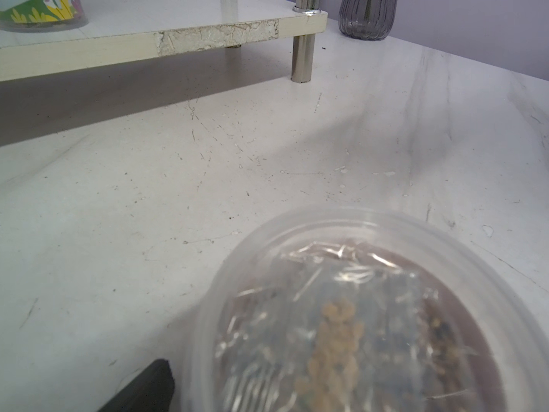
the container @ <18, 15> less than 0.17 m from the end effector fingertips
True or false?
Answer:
False.
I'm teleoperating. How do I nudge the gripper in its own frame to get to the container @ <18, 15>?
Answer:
Left: 0.169 m, up: 0.125 m and forward: 0.135 m.
